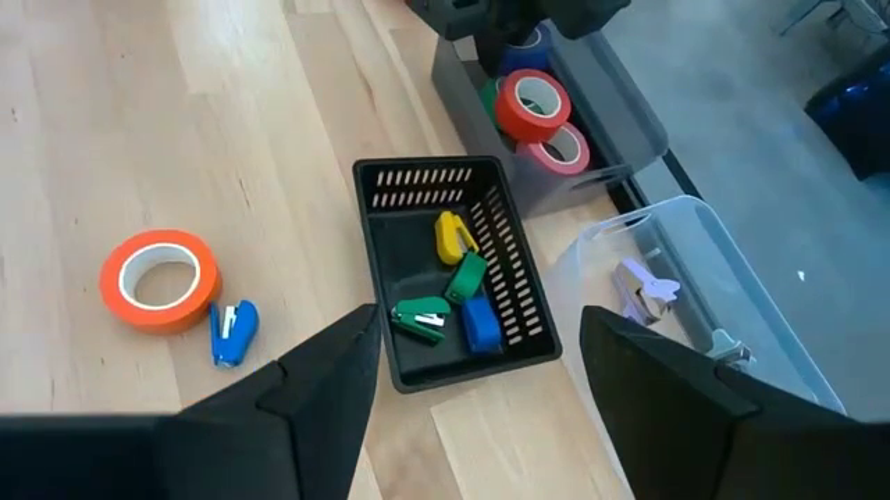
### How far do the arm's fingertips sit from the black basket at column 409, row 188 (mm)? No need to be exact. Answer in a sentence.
The gap from the gripper tips to the black basket at column 409, row 188 is around 241 mm.

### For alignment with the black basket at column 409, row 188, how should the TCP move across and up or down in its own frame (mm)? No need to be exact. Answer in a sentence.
To line the gripper up with the black basket at column 409, row 188 in its own frame, it should move 37 mm to the left and 21 mm down.

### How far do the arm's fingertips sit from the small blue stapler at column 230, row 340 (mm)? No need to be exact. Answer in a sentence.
The gap from the gripper tips to the small blue stapler at column 230, row 340 is around 215 mm.

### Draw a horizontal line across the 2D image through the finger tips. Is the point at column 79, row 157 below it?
No.

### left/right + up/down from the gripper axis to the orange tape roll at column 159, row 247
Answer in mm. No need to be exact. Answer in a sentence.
To center the orange tape roll at column 159, row 247 on the tool axis, the gripper moves 184 mm to the left and 40 mm down.

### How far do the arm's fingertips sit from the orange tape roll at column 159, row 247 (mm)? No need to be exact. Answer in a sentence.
The gap from the gripper tips to the orange tape roll at column 159, row 247 is around 247 mm.

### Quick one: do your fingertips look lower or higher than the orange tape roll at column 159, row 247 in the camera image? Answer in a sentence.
In the camera image, the fingertips appear lower than the orange tape roll at column 159, row 247.

